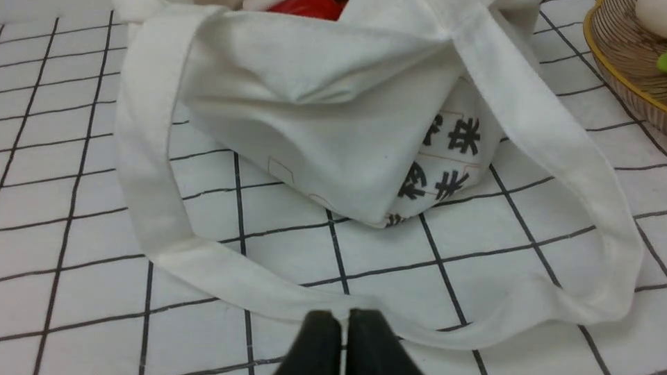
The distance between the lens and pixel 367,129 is 27 cm.
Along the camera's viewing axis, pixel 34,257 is 33 cm out.
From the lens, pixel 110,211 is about 35 cm away.
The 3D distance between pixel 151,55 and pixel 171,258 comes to 12 cm.
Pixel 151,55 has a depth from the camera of 23 cm.
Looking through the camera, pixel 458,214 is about 32 cm away.
